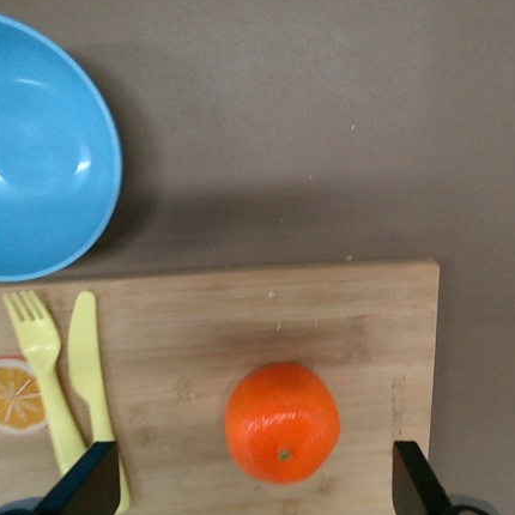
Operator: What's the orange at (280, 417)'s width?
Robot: 7.1 cm
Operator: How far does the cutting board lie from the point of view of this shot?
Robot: 31.4 cm
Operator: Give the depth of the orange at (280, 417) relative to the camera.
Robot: 27.6 cm
